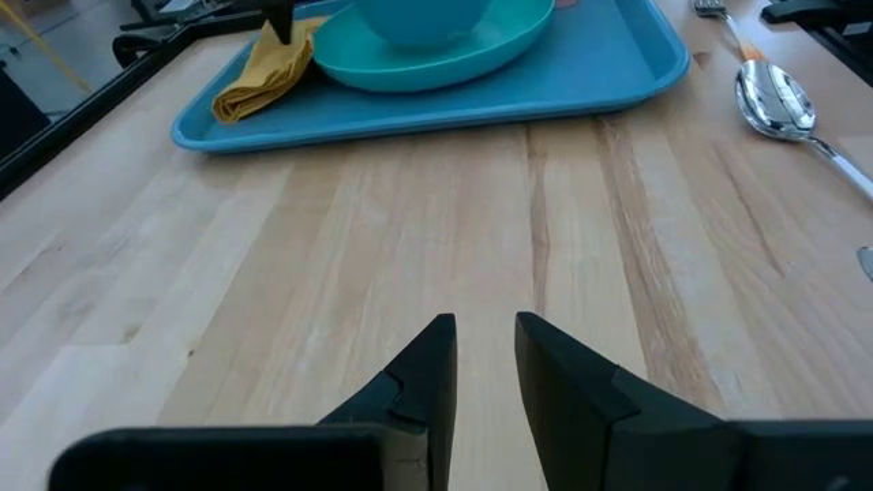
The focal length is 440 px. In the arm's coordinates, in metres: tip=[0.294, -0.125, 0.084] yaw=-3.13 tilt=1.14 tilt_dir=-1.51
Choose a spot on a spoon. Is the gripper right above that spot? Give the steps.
Spoon: pixel (778, 109)
Where the gripper would land: (493, 468)
Error right in the image ≈ 0.201 m
Error up in the image ≈ 0.199 m
Image right, in the arm's axes = (cos(yaw), sin(yaw)) = (cos(-3.13), sin(-3.13)) = (-1.000, -0.012)
Image up, in the arm's axes = (-sin(yaw), cos(yaw)) = (0.012, -1.000)
Move = error right × image right + error up × image up = 0.201 × (-1.000, -0.012) + 0.199 × (0.012, -1.000) = (-0.199, -0.201) m
Goal = tip + move = (0.294, -0.125) + (-0.199, -0.201) = (0.095, -0.326) m
Length of the move = √((-0.199)² + (-0.201)²) = 0.283 m
Lined up (within 0.02 m)? 0.283 ≥ 0.02, so no
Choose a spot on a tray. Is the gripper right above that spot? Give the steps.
Tray: pixel (607, 56)
Where the gripper would land: (493, 468)
Error right in the image ≈ 0.132 m
Error up in the image ≈ 0.335 m
Image right, in the arm's axes = (cos(yaw), sin(yaw)) = (cos(-3.13), sin(-3.13)) = (-1.000, -0.012)
Image up, in the arm's axes = (-sin(yaw), cos(yaw)) = (0.012, -1.000)
Move = error right × image right + error up × image up = 0.132 × (-1.000, -0.012) + 0.335 × (0.012, -1.000) = (-0.128, -0.337) m
Goal = tip + move = (0.294, -0.125) + (-0.128, -0.337) = (0.166, -0.462) m
Length of the move = √((-0.128)² + (-0.337)²) = 0.360 m
Lined up (within 0.02 m)? 0.360 ≥ 0.02, so no
